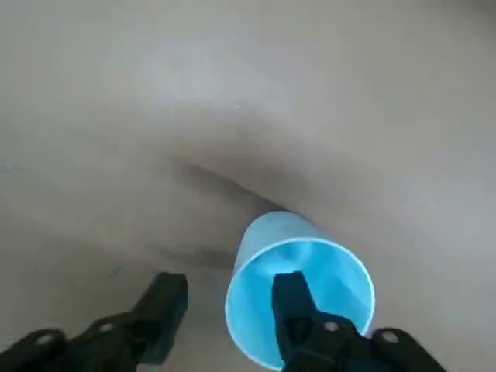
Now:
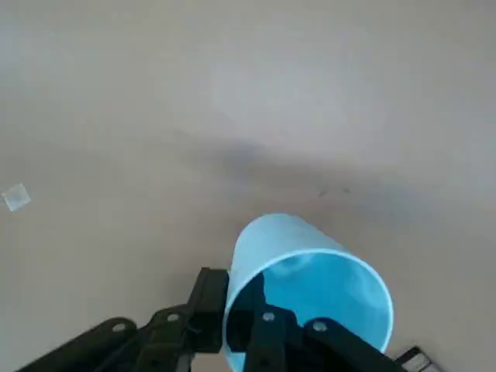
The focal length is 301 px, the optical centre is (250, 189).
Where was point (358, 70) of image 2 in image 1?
[208, 73]
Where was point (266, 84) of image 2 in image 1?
[30, 53]
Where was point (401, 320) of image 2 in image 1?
out of view
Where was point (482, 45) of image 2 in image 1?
[413, 87]
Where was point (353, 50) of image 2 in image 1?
[206, 34]
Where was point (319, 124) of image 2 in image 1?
[125, 152]
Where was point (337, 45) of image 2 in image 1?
[177, 15]
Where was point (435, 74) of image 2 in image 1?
[335, 113]
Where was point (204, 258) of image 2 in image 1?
out of view
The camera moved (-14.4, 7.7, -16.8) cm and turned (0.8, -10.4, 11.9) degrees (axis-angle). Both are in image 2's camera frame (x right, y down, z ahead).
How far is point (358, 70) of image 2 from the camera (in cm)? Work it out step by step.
In image 1: (208, 73)
Lens distortion: small
Without the rotation = (208, 73) rotated by (-0.8, 10.4, -11.9) degrees = (241, 85)
Shift in x = 241 - 358 = -117 px
Pixels from centre = 241 - 250 = -9 px
Depth = (focal length × move right - pixels from centre × move ahead) / shift = (301 × (-14.4) - (-9) × (-16.8)) / (-117) = (-4334.4 - 151.2) / (-117) = -4485.6 / (-117) = 38.3 cm
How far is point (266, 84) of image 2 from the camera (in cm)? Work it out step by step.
In image 1: (30, 53)
Lens distortion: small
Without the rotation = (30, 53) rotated by (-0.8, 10.4, -11.9) degrees = (86, 110)
Shift in x = 86 - 266 = -180 px
Pixels from centre = 86 - 250 = -164 px
Depth = (focal length × move right - pixels from centre × move ahead) / shift = (301 × (-14.4) - (-164) × (-16.8)) / (-180) = (-4334.4 - 2755.2) / (-180) = -7089.6 / (-180) = 39.4 cm
